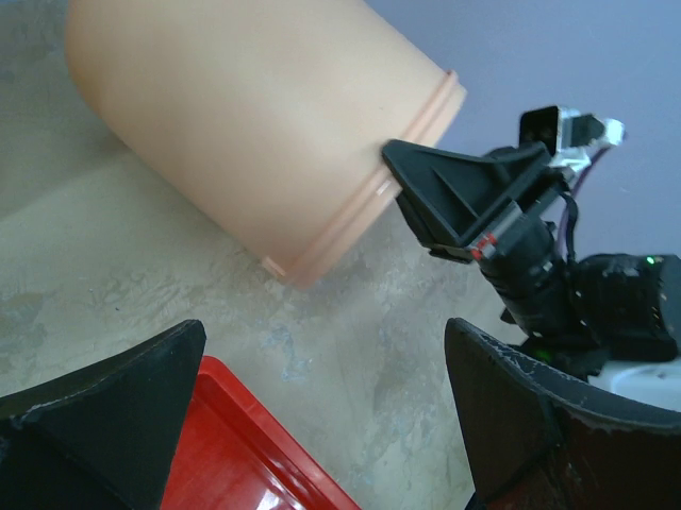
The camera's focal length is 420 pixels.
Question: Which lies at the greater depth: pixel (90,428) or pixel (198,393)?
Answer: pixel (198,393)

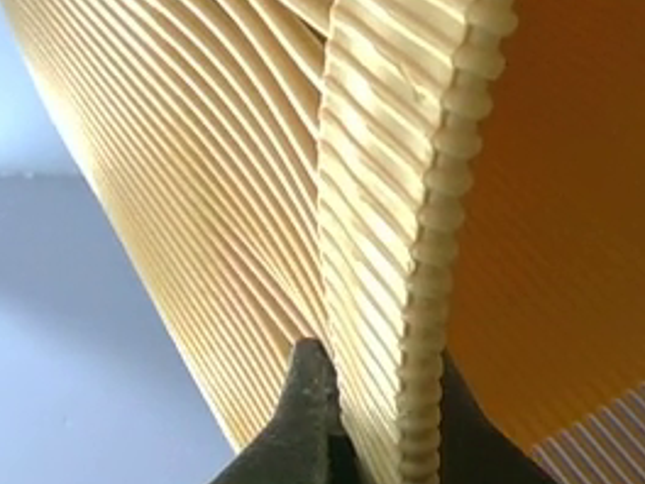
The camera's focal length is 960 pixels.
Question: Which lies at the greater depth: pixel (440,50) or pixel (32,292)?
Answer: pixel (32,292)

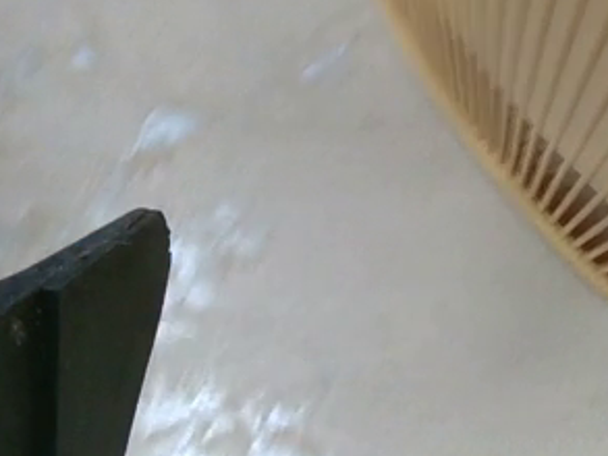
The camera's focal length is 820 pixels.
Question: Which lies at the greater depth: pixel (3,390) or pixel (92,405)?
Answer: pixel (92,405)

